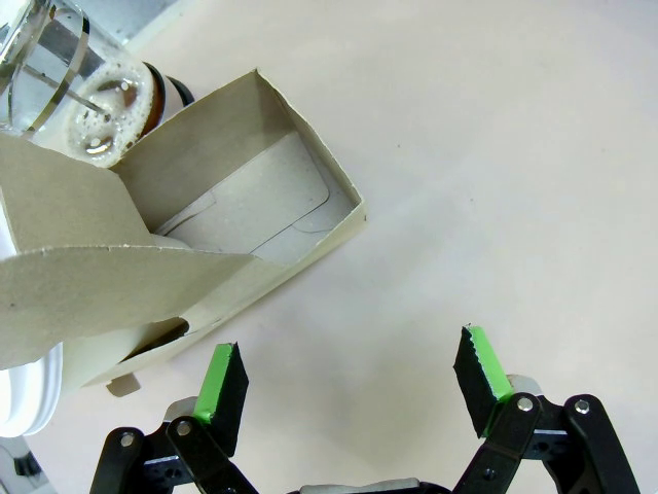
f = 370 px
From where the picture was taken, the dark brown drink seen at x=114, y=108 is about 18 centimeters away.
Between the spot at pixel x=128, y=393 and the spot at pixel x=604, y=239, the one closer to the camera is the spot at pixel x=604, y=239.
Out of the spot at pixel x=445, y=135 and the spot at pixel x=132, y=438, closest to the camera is the spot at pixel x=132, y=438.
